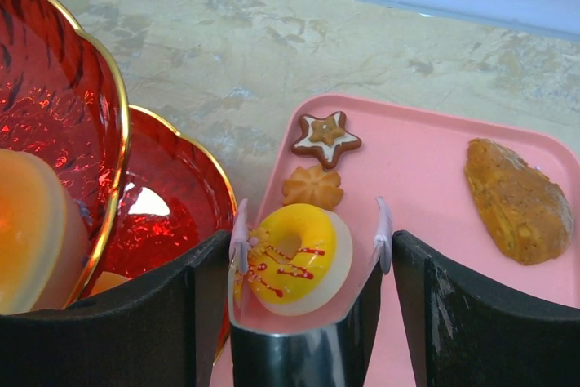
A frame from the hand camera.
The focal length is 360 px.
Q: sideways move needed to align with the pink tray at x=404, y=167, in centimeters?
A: 6.9 centimeters to the right
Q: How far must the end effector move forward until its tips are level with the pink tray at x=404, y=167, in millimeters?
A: approximately 107 millimeters
